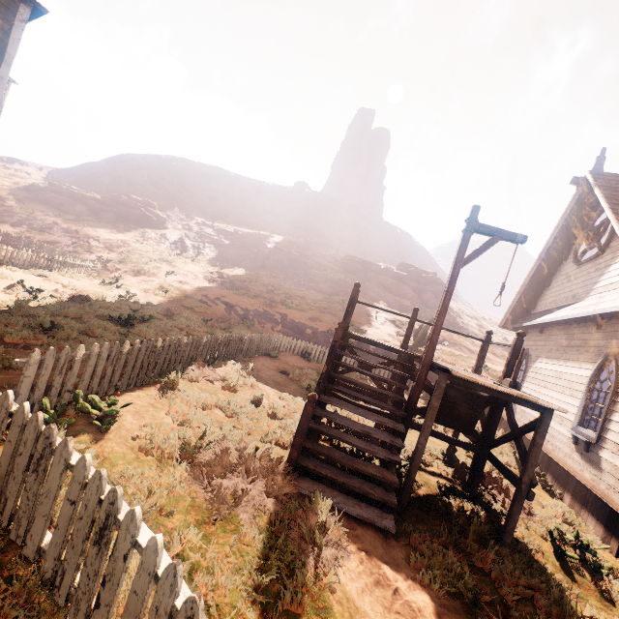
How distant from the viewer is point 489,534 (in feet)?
16.5

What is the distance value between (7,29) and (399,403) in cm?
1138

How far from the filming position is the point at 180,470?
13.6 ft

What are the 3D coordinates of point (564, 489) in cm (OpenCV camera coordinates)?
(663, 469, 805)

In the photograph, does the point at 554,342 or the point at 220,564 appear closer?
the point at 220,564

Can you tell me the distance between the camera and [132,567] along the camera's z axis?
2.75 m

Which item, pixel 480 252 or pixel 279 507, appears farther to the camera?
pixel 480 252

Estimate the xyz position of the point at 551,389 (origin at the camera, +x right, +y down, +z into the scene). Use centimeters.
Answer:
(796, 262, 1016)

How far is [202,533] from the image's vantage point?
3.25m

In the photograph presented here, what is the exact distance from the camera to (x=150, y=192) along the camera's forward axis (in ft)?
181

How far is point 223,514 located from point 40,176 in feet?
209

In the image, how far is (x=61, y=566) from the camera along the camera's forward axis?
2338 millimetres

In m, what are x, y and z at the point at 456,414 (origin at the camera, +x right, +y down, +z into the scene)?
(3.00, 2.14, 6.30)

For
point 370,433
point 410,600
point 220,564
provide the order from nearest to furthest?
1. point 220,564
2. point 410,600
3. point 370,433

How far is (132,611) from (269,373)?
30.5ft

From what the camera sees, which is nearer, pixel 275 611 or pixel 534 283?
pixel 275 611

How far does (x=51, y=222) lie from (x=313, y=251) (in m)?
34.4

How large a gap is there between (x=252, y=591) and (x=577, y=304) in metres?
12.1

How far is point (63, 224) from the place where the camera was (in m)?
32.8

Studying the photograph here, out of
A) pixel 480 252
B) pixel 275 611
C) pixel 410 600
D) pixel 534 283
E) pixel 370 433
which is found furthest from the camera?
pixel 534 283

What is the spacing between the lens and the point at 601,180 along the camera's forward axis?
33.0 feet

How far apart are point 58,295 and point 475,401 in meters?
14.2

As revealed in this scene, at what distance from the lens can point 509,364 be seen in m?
6.42
